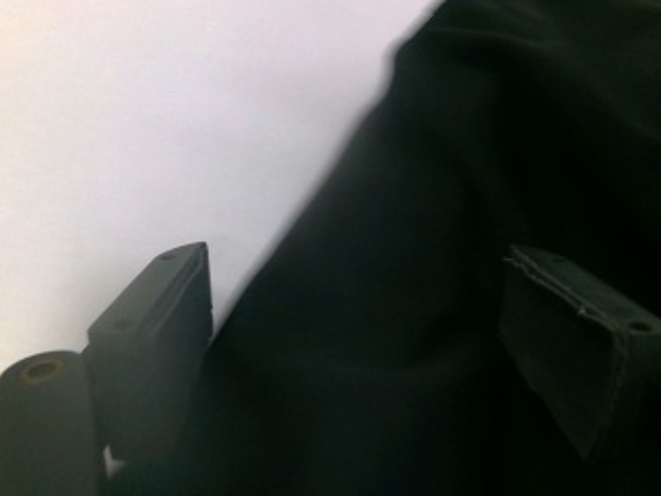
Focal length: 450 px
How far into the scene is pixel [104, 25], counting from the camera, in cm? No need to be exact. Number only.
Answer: 15
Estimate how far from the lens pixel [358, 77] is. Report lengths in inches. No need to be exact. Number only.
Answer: 6
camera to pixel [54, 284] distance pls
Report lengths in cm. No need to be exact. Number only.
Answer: 11
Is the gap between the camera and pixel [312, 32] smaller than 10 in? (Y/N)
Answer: Y.
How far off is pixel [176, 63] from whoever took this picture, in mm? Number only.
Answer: 143
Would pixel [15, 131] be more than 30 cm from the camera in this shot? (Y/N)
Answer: N.
